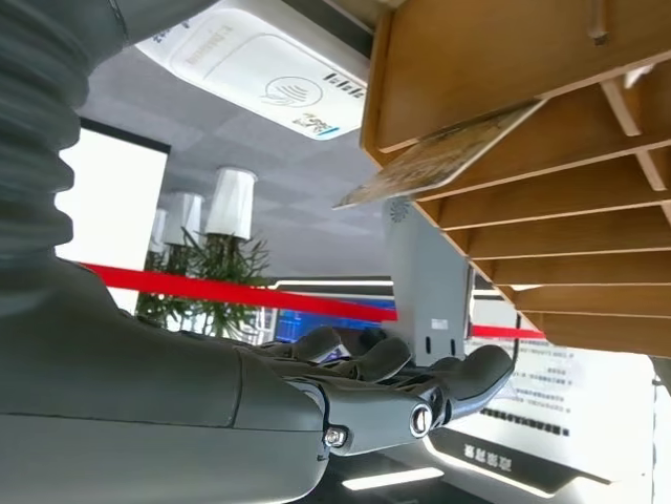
| depth reading for the spot at pixel (x=255, y=90) | 256 mm |
| distance camera to the spot at pixel (x=409, y=110) | 195 mm |
| more distant of the spot at pixel (x=166, y=223) / the white card reader seen at (x=266, y=67) | the spot at pixel (x=166, y=223) |
| the spot at pixel (x=322, y=72) z distance from camera | 228 mm |
| distance between the spot at pixel (x=166, y=223) and the spot at pixel (x=549, y=185) | 4177 mm |
| distance from the white card reader seen at (x=266, y=67) to the spot at pixel (x=296, y=62) | 18 mm |
